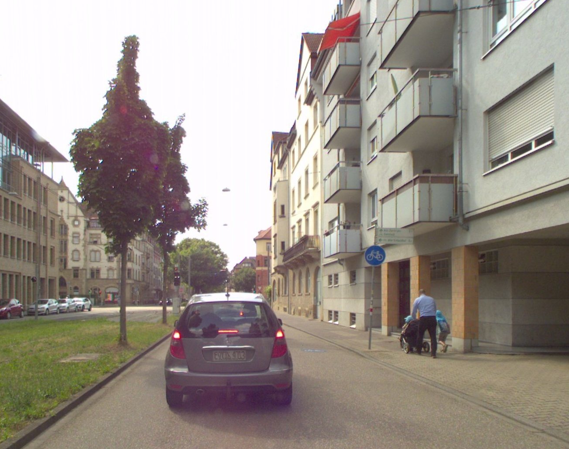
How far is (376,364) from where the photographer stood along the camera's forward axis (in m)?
9.92

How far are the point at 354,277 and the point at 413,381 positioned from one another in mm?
13404

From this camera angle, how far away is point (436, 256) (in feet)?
52.9

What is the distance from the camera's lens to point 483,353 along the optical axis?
1112 centimetres

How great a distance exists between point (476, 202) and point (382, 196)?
142 inches

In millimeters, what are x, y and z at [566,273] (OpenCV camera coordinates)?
(7309, 1404, 12345)

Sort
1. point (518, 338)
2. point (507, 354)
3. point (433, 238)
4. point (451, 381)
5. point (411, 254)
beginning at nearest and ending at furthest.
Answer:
point (451, 381)
point (507, 354)
point (518, 338)
point (433, 238)
point (411, 254)

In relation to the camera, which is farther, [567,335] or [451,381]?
[567,335]

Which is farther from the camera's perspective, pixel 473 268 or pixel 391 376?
pixel 473 268

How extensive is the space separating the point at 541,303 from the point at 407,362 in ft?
14.6

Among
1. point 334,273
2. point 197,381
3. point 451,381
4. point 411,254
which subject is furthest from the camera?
point 334,273

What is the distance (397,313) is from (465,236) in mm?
5632

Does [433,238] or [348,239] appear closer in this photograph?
[433,238]

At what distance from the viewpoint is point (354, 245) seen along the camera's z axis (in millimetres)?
19894

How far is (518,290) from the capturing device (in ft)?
39.6

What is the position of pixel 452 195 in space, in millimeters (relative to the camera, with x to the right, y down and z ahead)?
(4405, -653, 12459)

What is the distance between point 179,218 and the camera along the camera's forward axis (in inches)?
831

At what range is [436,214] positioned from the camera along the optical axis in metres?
12.3

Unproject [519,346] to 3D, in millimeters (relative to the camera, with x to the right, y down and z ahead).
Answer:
(6042, 3223, 11704)

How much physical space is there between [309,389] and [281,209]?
35.9m

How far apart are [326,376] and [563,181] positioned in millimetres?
5591

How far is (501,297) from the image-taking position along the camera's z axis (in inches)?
492

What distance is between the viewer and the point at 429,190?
1239 cm
